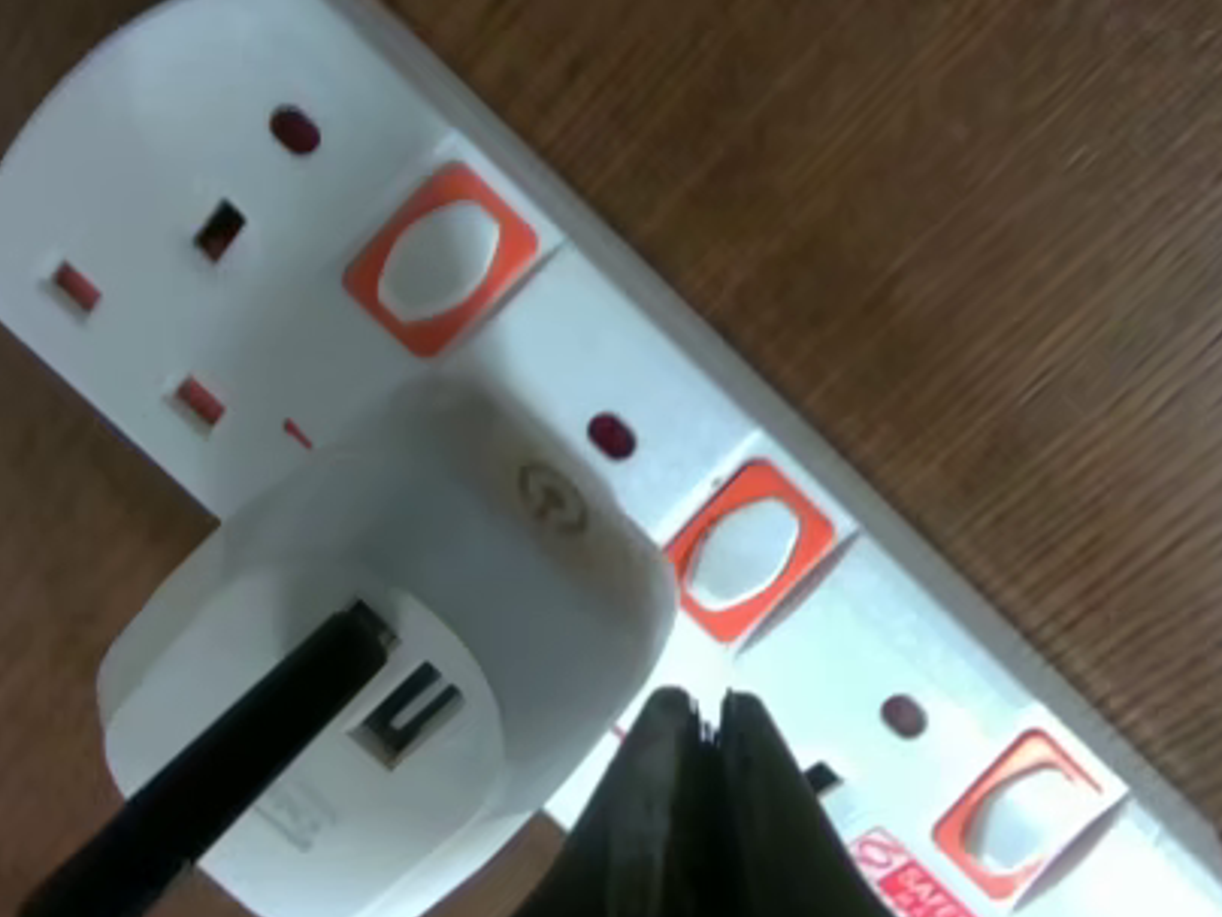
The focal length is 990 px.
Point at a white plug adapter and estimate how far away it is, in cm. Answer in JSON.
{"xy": [443, 522], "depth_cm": 10.0}
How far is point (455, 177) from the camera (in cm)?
12.3
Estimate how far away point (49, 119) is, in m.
0.129
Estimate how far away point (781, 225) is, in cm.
14.5
